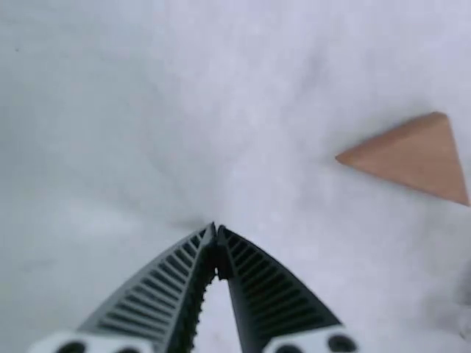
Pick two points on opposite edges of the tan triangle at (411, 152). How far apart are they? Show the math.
Actual size ≈ 2.3 cm
Opposite edges: (401, 184), (424, 116)
Apparent size = √((424 − 401)² + (184 − 116)²) = 72 px
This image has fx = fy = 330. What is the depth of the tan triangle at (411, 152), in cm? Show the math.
Depth = focal length × actual size ÷ apparent size = 330 × 2.3 ÷ 72 = 10.5 cm
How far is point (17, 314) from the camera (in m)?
0.145
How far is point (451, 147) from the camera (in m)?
0.104
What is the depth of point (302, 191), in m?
0.120
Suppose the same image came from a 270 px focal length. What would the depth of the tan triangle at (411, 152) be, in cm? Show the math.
Depth = focal length × actual size ÷ apparent size = 270 × 2.3 ÷ 72 = 8.6 cm
